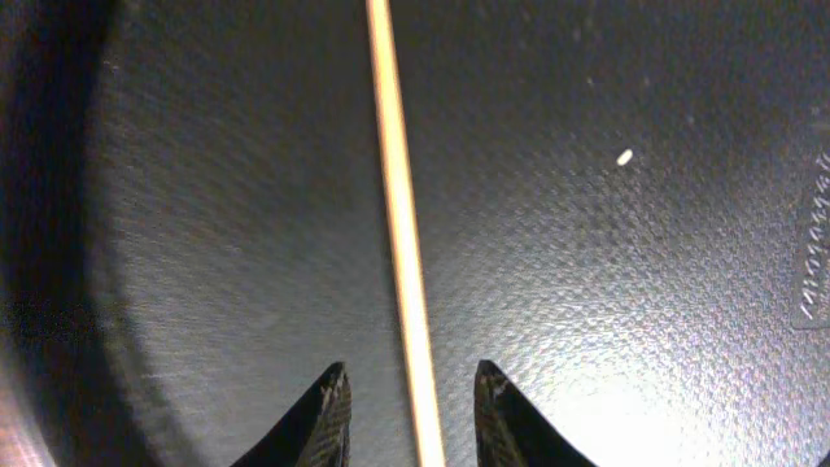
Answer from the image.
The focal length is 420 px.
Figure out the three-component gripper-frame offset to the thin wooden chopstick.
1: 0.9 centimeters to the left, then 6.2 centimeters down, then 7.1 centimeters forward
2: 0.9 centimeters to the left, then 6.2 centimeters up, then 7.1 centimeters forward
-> 2
